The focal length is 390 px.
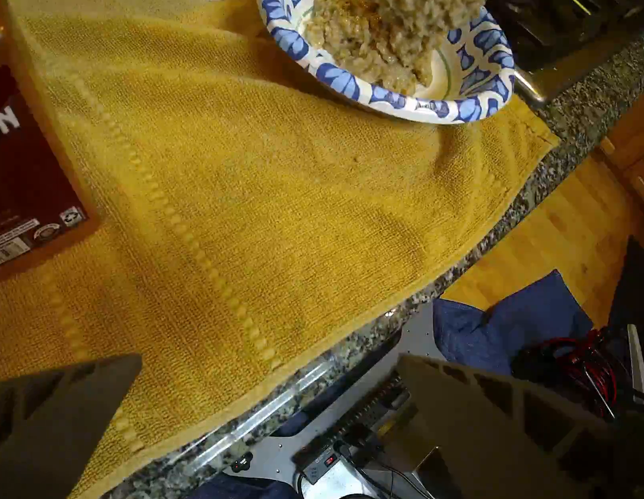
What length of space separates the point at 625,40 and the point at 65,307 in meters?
0.65

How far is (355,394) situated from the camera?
3.185 ft

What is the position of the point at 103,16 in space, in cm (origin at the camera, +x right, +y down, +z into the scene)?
(-13.9, -15.4, 22.1)

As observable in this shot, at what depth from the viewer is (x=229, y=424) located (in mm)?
176

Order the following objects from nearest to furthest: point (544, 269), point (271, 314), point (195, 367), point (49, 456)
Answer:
1. point (49, 456)
2. point (195, 367)
3. point (271, 314)
4. point (544, 269)

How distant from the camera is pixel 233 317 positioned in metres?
0.19

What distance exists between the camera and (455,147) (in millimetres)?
264

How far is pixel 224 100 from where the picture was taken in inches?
9.04

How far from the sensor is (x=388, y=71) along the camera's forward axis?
26.7 cm

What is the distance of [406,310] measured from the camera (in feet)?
0.74

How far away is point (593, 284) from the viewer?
1465mm

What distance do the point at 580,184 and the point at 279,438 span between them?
5.205ft

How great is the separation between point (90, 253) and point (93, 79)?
11.0 centimetres

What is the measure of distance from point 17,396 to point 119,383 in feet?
0.10

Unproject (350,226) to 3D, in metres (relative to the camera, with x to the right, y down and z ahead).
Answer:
(0.018, -0.013, 0.226)

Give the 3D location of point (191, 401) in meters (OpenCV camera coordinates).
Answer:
(-0.058, 0.070, 0.168)

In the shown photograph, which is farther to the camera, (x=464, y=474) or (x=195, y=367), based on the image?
(x=195, y=367)

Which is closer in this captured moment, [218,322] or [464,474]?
[464,474]

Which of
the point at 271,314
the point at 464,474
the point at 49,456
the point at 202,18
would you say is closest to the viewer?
the point at 49,456

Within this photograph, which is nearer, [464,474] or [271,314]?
[464,474]

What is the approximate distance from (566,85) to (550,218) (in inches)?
52.65

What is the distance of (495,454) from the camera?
7.6cm

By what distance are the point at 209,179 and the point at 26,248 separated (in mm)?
101
